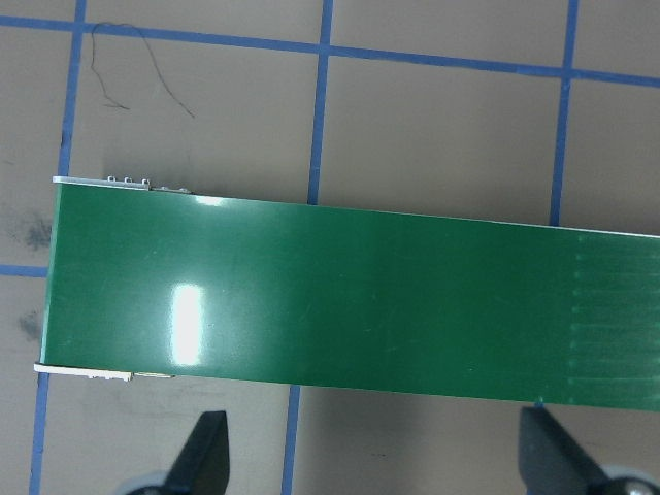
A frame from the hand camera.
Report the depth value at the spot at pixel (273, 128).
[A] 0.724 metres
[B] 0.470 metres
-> [B] 0.470 metres
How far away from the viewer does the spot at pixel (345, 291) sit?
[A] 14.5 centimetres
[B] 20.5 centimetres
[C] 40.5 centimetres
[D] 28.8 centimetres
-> [C] 40.5 centimetres
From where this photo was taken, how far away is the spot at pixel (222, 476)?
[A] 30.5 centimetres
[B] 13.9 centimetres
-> [B] 13.9 centimetres
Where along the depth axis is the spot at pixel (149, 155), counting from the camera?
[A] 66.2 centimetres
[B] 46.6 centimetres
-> [B] 46.6 centimetres
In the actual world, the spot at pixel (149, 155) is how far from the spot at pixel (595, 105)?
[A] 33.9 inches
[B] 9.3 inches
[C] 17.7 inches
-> [C] 17.7 inches
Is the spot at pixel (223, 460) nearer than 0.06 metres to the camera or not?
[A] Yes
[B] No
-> [B] No
